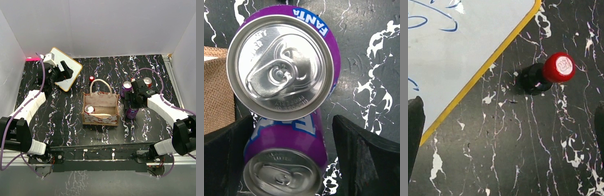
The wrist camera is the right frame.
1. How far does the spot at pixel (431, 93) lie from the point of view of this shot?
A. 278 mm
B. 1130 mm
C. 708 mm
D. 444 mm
A
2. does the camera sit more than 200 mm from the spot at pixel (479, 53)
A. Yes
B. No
A
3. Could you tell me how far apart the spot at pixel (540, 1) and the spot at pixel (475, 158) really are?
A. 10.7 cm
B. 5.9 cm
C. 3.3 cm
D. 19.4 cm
D
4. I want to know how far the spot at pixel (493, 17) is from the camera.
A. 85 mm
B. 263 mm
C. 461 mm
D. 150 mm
B
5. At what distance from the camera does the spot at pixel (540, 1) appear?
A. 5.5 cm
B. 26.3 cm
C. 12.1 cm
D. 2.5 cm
B
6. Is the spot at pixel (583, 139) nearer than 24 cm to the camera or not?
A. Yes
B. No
B
